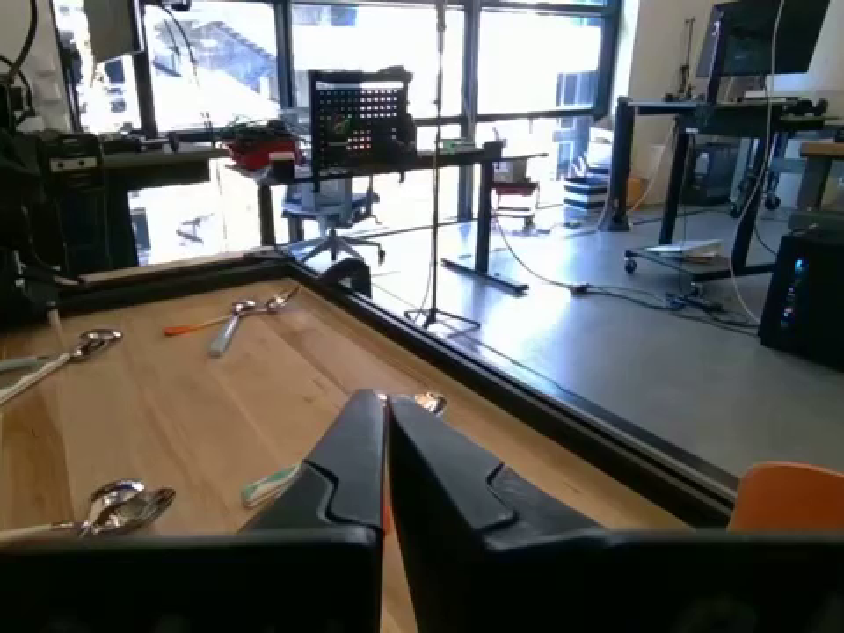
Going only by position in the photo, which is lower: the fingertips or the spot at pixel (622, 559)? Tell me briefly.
In the photo, the spot at pixel (622, 559) appears lower than the fingertips.
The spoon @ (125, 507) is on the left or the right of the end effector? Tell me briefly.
Confirmed: left.
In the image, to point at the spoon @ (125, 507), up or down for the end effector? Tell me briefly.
Down, in the image.
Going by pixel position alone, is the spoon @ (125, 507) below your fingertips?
Yes.
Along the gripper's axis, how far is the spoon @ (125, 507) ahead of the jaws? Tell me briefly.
Looks like 19.9 cm.
